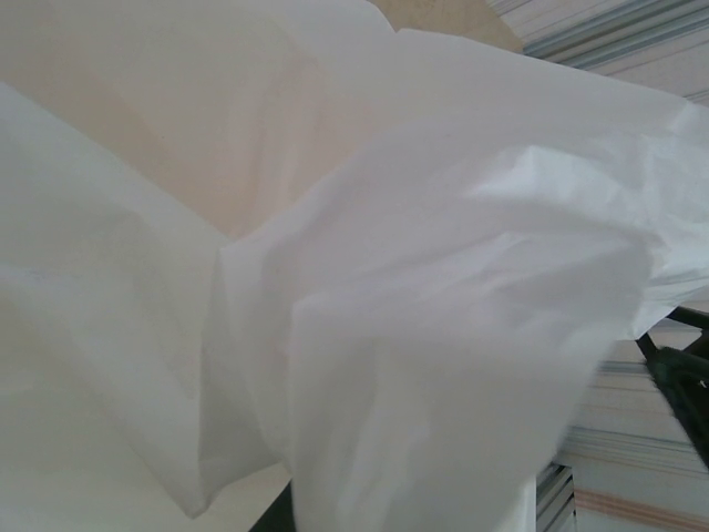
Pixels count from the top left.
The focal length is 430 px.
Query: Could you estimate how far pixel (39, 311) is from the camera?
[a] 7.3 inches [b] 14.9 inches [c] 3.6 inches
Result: a
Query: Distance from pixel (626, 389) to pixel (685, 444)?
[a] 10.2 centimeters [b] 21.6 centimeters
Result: a
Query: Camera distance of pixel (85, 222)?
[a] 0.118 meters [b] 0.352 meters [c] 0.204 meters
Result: c
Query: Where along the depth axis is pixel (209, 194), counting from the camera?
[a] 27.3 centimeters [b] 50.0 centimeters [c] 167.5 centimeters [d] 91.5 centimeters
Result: a
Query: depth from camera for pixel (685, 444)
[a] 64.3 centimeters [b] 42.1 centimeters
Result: a
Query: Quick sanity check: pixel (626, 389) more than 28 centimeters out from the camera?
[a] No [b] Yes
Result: b
